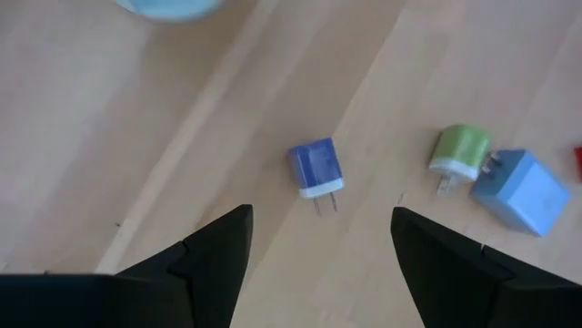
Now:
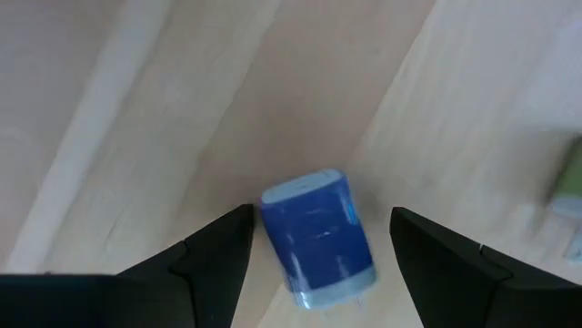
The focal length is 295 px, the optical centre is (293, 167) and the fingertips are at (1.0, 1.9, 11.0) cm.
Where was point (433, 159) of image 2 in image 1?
[370, 140]
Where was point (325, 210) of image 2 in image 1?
[321, 150]
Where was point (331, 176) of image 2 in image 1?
[322, 138]
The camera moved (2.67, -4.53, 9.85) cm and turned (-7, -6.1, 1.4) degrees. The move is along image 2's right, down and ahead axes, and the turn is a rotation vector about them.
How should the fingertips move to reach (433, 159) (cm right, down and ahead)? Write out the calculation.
Match in image 1: (370, 140)
Lens distortion: small
Without the rotation = (370, 140) rotated by (7, 6.1, -1.4) degrees = (405, 99)
Shift in y = 99 - 159 = -60 px
Pixels from centre = 99 - 167 = -68 px
Depth = (focal length * move down - pixels from centre * move ahead) / shift = (295 * (-4.53) - (-68) * 9.85) / (-60) = (-1336.35 - (-669.8)) / (-60) = -666.55 / (-60) = 11.1 cm
Right of the camera = (x - centre x) * depth / focal length = (433 - 293) * 11.1 / 295 = 5.3 cm
Down from the camera = (y - centre y) * depth / focal length = (159 - 167) * 11.1 / 295 = -0.3 cm
Offset = (right, down, depth) - fingertips = (5.3, -0.3, 11.1) - (1.0, 1.9, 11.0) = (4.3, -2.2, 0.1) cm
Would closing now pinch that exact spot? no
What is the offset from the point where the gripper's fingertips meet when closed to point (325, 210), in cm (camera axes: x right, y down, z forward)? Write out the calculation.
Match in image 1: (321, 150)
Lens distortion: small
Without the rotation = (321, 150) rotated by (7, 6.1, -1.4) degrees = (353, 112)
Shift in y = 112 - 210 = -98 px
Pixels from centre = 112 - 167 = -55 px
Depth = (focal length * move down - pixels from centre * move ahead) / shift = (295 * (-4.53) - (-55) * 9.85) / (-98) = (-1336.35 - (-541.75)) / (-98) = -794.6 / (-98) = 8.1 cm
Right of the camera = (x - centre x) * depth / focal length = (325 - 293) * 8.1 / 295 = 0.9 cm
Down from the camera = (y - centre y) * depth / focal length = (210 - 167) * 8.1 / 295 = 1.2 cm
Offset = (right, down, depth) - fingertips = (0.9, 1.2, 8.1) - (1.0, 1.9, 11.0) = (-0.1, -0.7, -2.9) cm
Would closing now pinch that exact spot? maybe
